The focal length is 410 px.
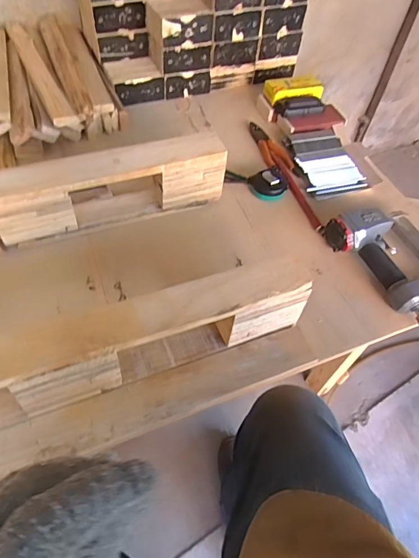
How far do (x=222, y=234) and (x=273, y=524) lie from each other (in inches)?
17.79

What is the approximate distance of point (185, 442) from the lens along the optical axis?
1.030 m

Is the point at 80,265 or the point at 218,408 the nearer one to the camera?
the point at 80,265

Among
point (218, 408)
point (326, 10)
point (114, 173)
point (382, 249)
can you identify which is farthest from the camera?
point (326, 10)

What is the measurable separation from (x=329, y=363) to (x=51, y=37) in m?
1.036

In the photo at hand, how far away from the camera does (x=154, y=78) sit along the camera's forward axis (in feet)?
2.979

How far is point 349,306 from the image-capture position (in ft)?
2.188

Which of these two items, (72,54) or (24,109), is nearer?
(24,109)

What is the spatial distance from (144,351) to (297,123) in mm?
623

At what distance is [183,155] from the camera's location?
0.658 m

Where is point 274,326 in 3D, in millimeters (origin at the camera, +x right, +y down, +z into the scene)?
(95, 69, 590)

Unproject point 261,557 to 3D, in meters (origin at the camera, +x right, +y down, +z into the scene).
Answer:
(0.056, 0.300, 0.435)

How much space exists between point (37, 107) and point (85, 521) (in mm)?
830

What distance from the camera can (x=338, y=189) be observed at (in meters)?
0.796

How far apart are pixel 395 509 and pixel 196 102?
1.116 m

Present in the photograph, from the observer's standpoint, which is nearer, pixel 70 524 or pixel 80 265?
pixel 70 524

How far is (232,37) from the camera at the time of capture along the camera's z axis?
35.43 inches

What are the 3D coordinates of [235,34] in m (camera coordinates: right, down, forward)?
(0.057, -0.541, 0.896)

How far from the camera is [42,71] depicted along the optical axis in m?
0.824

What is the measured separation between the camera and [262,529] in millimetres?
468

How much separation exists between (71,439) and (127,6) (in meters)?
0.851

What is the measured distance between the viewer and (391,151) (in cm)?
178.3

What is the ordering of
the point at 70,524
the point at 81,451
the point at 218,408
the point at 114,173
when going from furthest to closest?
1. the point at 218,408
2. the point at 114,173
3. the point at 81,451
4. the point at 70,524
